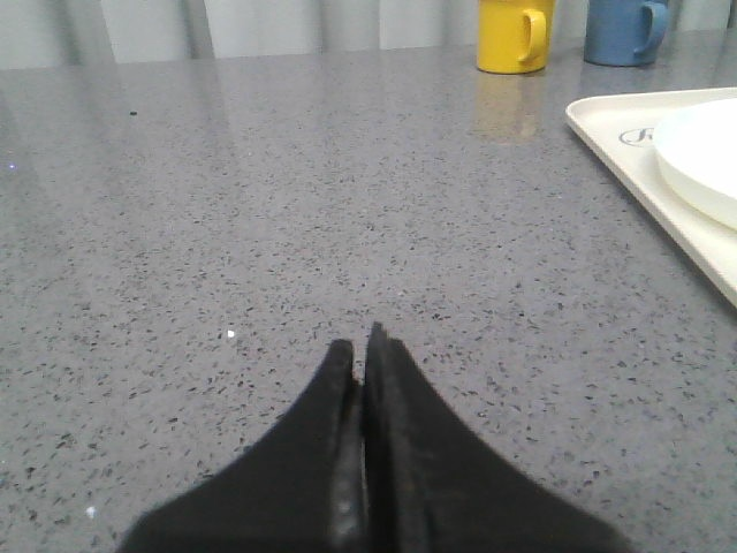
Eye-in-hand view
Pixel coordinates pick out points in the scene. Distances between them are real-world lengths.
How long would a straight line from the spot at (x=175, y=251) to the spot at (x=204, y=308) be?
56 mm
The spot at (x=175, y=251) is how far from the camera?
280 mm
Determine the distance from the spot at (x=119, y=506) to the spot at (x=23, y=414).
59 mm
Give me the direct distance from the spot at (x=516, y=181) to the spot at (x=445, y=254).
93 mm
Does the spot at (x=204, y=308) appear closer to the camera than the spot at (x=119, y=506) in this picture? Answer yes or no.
no
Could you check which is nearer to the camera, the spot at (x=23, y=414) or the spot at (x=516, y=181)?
the spot at (x=23, y=414)
